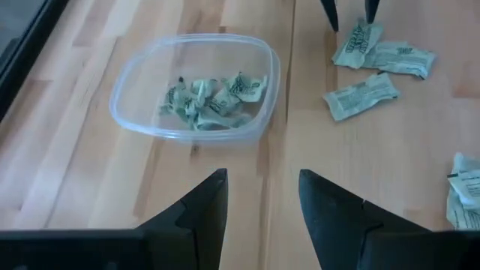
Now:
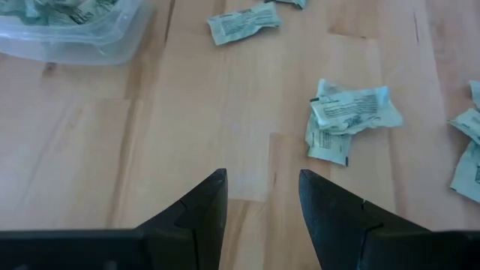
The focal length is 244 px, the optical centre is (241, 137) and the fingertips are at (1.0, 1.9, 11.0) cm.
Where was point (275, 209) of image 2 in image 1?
out of view
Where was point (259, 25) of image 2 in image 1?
[377, 98]
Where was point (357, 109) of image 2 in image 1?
out of view
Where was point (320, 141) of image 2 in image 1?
[467, 221]
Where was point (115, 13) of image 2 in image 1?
[259, 116]
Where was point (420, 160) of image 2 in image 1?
out of view
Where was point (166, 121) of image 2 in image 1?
[296, 197]
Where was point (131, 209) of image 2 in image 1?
out of view
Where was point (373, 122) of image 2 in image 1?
out of view
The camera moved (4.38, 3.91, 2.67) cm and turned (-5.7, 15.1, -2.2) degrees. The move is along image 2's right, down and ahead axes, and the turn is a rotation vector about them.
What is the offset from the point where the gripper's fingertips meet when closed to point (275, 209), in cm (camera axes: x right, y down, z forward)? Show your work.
In image 1: out of view, so can't triangulate
Estimated depth ≈ 15.6 cm
Right of the camera = (x − centre x) × depth ÷ focal length = (275 − 241) × 15.6 ÷ 244 = 2.2 cm
Down from the camera = (y − centre y) × depth ÷ focal length = (209 − 137) × 15.6 ÷ 244 = 4.6 cm
Offset = (right, down, depth) − fingertips = (2.2, 4.6, 15.6) − (1.0, 1.9, 11.0) = (1.2, 2.7, 4.6) cm
Between the fingers? no
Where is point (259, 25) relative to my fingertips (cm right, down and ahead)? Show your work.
In image 1: (377, 98)
Lens distortion: small
Without the rotation = (377, 98) rotated by (5.7, -15.1, 2.2) degrees = (305, 82)
Parallax in y = 82 − 25 = 57 px
Pixels from centre = 82 − 137 = -55 px
Depth = (focal length × move down − pixels from centre × move ahead) ÷ parallax = (244 × 3.91 − (-55) × 2.67) ÷ 57 = (954.04 − (-146.85)) ÷ 57 = 1100.89 ÷ 57 = 19.3 cm
Right of the camera = (x − centre x) × depth ÷ focal length = (259 − 241) × 19.3 ÷ 244 = 1.4 cm
Down from the camera = (y − centre y) × depth ÷ focal length = (25 − 137) × 19.3 ÷ 244 = -8.9 cm
Offset = (right, down, depth) − fingertips = (1.4, -8.9, 19.3) − (1.0, 1.9, 11.0) = (0.4, -10.8, 8.3) cm
Between the fingers? no
